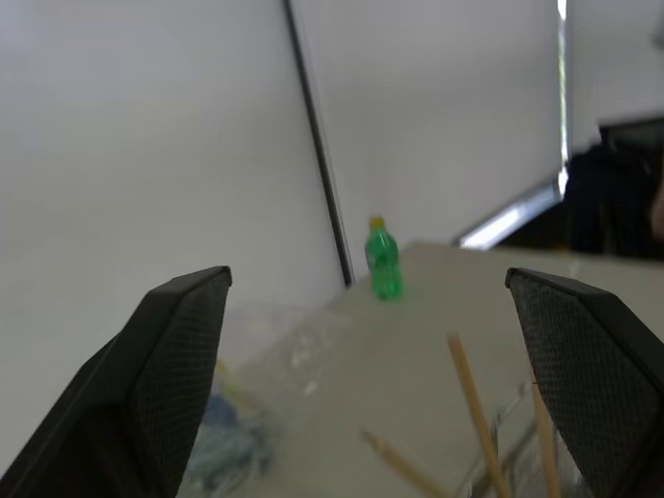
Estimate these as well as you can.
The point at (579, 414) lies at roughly 8 centimetres from the camera.
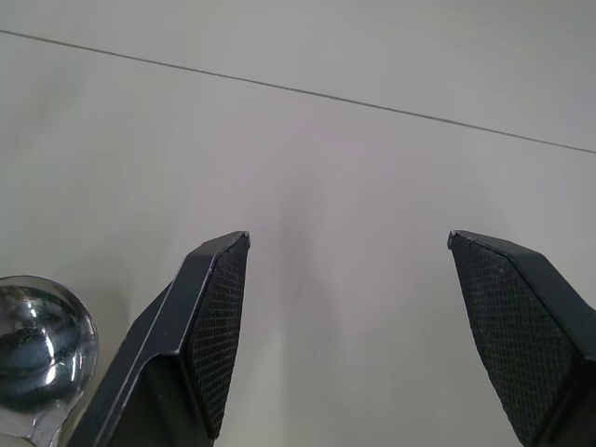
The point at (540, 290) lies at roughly 7 centimetres from the camera.
